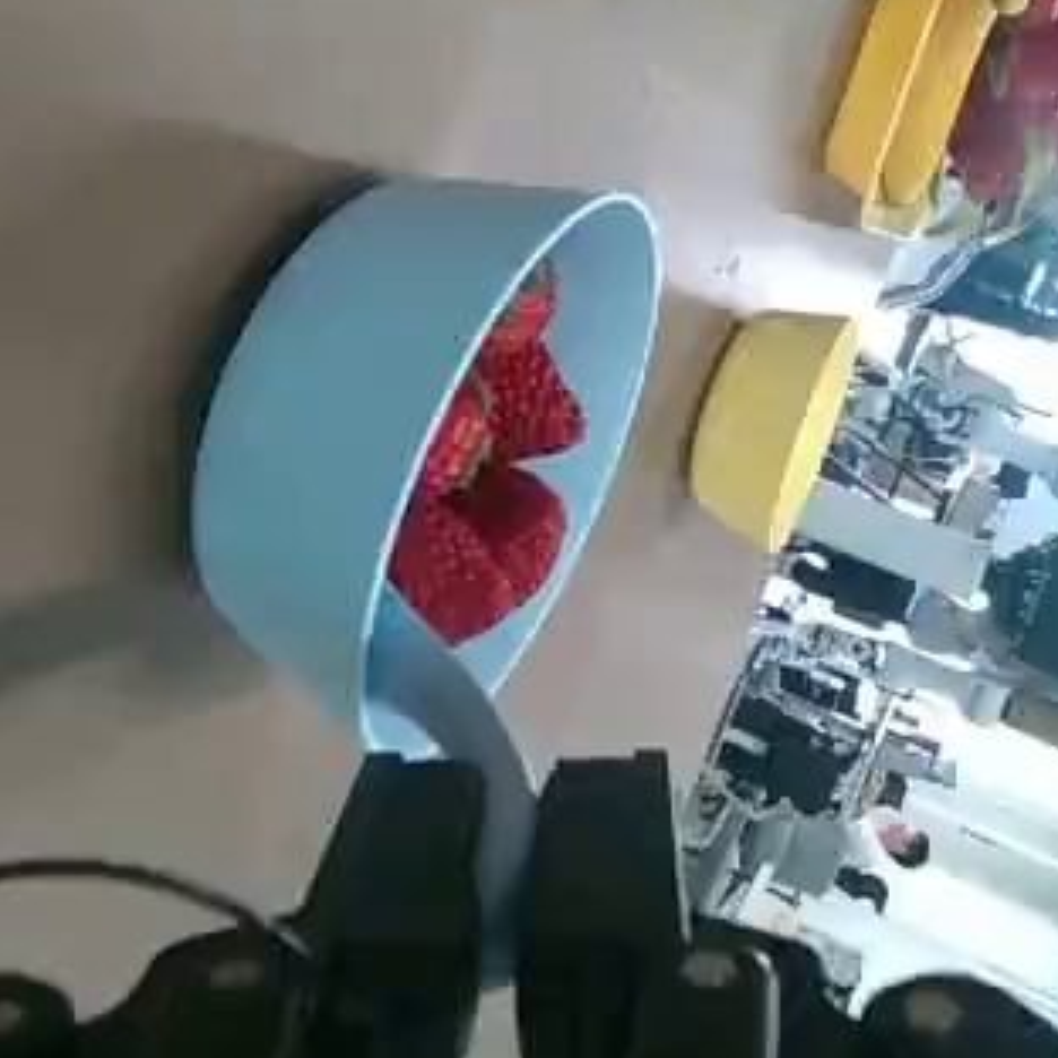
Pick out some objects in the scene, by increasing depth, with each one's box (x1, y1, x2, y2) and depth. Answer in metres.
1. red strawberry: [390, 498, 522, 644]; 0.252 m
2. red strawberry: [417, 380, 492, 498]; 0.253 m
3. red strawberry: [482, 261, 560, 353]; 0.268 m
4. red strawberry: [458, 465, 566, 604]; 0.275 m
5. red strawberry: [475, 339, 583, 461]; 0.280 m
6. yellow cup: [688, 312, 858, 553]; 0.572 m

